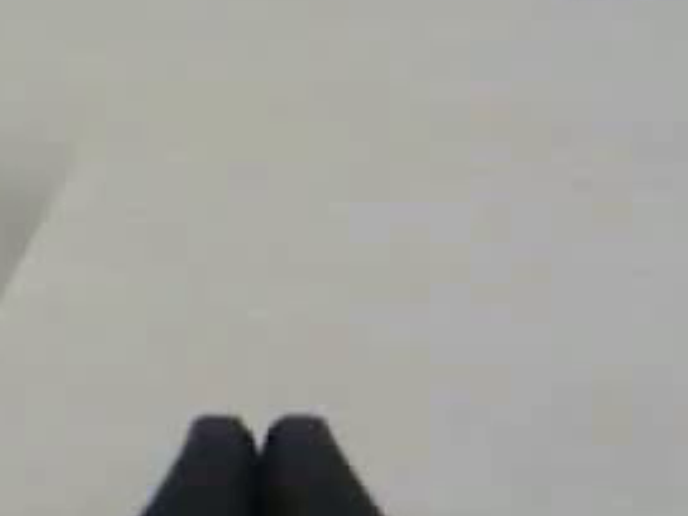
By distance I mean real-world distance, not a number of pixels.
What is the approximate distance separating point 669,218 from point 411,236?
101mm

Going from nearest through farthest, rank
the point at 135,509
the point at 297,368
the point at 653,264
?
1. the point at 135,509
2. the point at 297,368
3. the point at 653,264

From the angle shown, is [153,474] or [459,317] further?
[459,317]

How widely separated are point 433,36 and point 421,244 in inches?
6.71

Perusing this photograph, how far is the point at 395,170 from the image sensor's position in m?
0.502

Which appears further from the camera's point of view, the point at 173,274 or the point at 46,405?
the point at 173,274

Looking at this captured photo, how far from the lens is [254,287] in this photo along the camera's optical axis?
1.425 ft

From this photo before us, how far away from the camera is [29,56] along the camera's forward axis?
1.826 ft

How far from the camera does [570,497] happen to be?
1.211ft

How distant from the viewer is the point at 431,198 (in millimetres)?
488

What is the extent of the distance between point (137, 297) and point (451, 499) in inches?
5.13

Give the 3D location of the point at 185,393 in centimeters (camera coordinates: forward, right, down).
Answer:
(38.9, -4.9, 4.2)

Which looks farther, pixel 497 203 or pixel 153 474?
pixel 497 203

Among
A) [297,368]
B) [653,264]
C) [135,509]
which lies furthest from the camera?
[653,264]

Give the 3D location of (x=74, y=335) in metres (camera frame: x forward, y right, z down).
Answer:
(0.406, -0.089, 0.026)

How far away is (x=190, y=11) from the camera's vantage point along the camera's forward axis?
606 mm

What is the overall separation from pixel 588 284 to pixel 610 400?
0.059 m

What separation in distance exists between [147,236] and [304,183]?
0.070 m

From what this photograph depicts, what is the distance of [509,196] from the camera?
49.3 centimetres

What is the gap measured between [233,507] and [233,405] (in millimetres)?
293

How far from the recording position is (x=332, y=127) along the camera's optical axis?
0.526 m

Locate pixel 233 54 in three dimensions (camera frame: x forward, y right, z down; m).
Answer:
(0.572, -0.051, -0.095)

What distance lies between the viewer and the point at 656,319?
1.438 feet
